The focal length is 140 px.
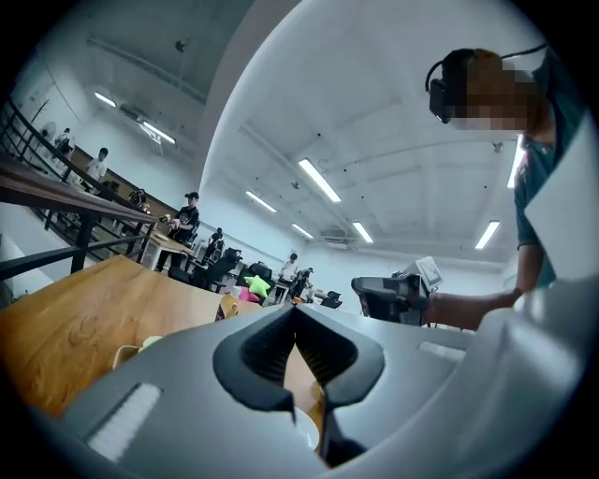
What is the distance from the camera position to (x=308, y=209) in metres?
5.19

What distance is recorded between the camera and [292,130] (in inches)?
96.43

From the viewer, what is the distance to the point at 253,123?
2471 mm

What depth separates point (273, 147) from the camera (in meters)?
2.98

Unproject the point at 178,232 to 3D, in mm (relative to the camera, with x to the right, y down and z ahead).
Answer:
(-2166, -88, 2130)

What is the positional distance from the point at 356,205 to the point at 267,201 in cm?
312.0

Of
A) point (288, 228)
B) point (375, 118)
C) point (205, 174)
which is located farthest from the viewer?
point (288, 228)

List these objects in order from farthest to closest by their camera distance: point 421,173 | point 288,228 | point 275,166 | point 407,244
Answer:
1. point 288,228
2. point 407,244
3. point 275,166
4. point 421,173

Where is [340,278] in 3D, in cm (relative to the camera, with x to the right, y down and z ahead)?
(166.2, 157.8, 514.4)

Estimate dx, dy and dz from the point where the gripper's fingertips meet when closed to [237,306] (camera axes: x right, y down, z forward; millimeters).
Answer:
(-187, 156, 272)

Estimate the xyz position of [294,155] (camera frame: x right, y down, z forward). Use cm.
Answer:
(-5.8, -195.7, 309.4)

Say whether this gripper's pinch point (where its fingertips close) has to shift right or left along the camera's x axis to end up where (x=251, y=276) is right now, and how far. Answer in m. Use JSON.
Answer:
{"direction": "left", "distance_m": 0.642}

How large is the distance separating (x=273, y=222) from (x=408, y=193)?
16.014ft

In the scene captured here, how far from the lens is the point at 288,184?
417.3 cm

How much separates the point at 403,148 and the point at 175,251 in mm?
4064

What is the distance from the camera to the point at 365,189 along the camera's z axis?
332.5cm

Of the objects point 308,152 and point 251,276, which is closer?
point 251,276

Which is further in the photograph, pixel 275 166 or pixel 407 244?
pixel 407 244

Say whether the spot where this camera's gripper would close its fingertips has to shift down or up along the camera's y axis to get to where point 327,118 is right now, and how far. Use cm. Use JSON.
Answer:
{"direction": "up", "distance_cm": 213.6}

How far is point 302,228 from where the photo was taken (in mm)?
6053

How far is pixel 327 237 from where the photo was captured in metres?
5.81

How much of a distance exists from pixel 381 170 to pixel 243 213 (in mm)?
4866

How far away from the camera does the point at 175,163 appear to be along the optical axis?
140.45 inches

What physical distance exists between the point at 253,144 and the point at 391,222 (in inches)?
182.37

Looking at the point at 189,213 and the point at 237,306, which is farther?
the point at 189,213

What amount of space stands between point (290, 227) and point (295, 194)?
185.7cm

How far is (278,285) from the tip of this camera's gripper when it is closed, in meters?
3.32
